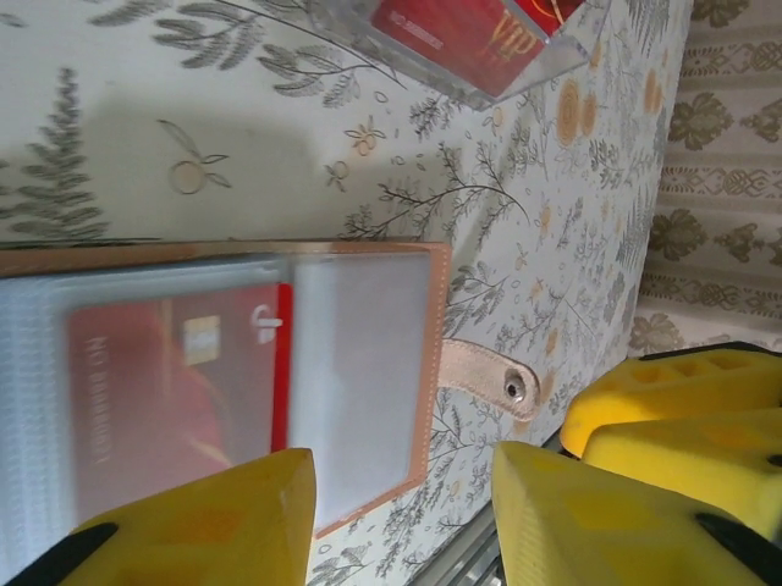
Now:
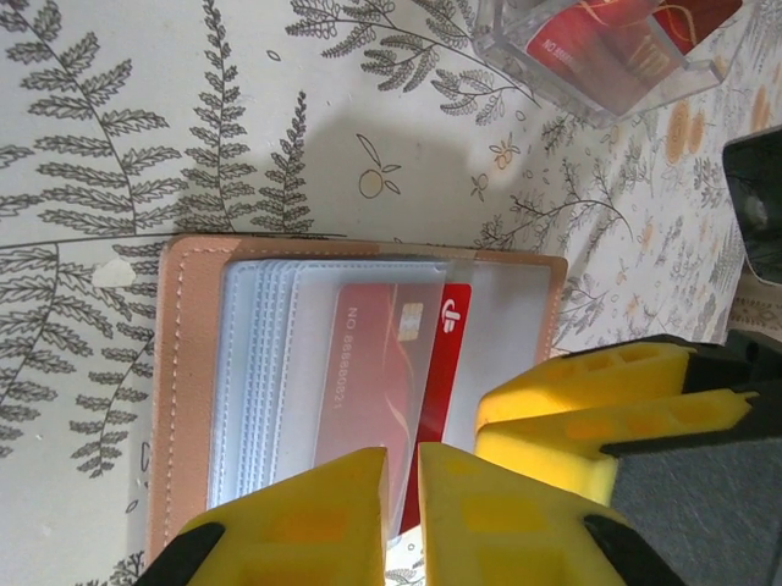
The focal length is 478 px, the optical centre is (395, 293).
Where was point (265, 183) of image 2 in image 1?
[26, 181]
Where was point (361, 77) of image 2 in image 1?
[154, 52]
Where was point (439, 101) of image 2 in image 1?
[271, 81]
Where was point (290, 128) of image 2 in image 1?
[54, 113]
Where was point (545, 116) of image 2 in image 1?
[412, 97]
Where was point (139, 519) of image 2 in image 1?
out of view
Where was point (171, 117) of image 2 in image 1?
out of view
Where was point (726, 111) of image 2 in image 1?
[618, 93]
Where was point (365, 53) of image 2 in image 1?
[158, 22]
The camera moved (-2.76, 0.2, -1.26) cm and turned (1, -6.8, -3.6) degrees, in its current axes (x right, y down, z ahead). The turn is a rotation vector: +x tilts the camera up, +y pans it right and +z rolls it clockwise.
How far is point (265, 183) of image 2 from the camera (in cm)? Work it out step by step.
Same point in image 1: (26, 181)
Lens distortion: small
With the camera's turn undone = (26, 181) rotated by (-1, 6.8, 3.6) degrees = (117, 179)
Parallax in x = 117 − 265 = -148 px
Pixels from centre = 117 − 395 = -278 px
Depth = (focal length × move right − pixels from centre × move ahead) / parallax = (478 × (-2.76) − (-278) × (-1.26)) / (-148) = (-1319.28 − 350.28) / (-148) = -1669.56 / (-148) = 11.3 cm
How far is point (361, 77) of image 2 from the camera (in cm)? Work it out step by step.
Same point in image 1: (154, 52)
Lens distortion: small
With the camera's turn undone = (154, 52) rotated by (-1, 6.8, 3.6) degrees = (237, 62)
Parallax in x = 237 − 361 = -124 px
Pixels from centre = 237 − 395 = -158 px
Depth = (focal length × move right − pixels from centre × move ahead) / parallax = (478 × (-2.76) − (-158) × (-1.26)) / (-124) = (-1319.28 − 199.08) / (-124) = -1518.36 / (-124) = 12.2 cm
